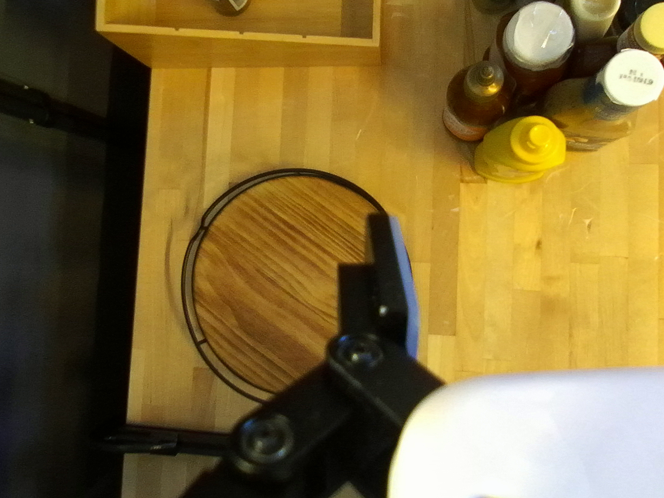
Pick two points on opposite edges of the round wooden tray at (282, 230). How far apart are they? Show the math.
Physical size ≈ 24.0 cm
Opposite edges: (224, 380), (310, 170)
Apparent size = √((310 − 224)² + (380 − 170)²) = 227 px
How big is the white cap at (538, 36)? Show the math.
Physical size ≈ 5.8 cm
Opposite edges: (523, 67), (555, 4)
Apparent size = √((555 − 523)² + (67 − 4)²) = 71 px
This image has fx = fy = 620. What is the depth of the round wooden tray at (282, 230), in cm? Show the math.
Depth = focal length × physical size / apparent size = 620 × 24.0 / 227 = 65.6 cm
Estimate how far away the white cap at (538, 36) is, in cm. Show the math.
Depth = focal length × physical size / apparent size = 620 × 5.8 / 71 = 50.6 cm
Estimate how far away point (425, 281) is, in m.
0.653
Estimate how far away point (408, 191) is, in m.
0.664
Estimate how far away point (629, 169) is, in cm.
63.3
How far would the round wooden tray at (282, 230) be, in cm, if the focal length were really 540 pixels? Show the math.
Depth = focal length × physical size / apparent size = 540 × 24.0 / 227 = 57.1 cm
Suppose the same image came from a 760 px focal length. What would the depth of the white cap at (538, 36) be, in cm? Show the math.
Depth = focal length × physical size / apparent size = 760 × 5.8 / 71 = 62.1 cm
